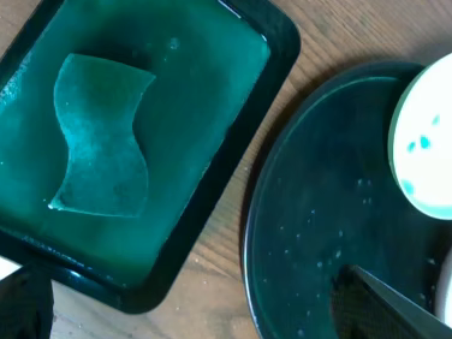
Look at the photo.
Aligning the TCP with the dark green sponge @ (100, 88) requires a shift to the left.
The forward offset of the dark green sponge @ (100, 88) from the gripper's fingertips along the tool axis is 208mm.
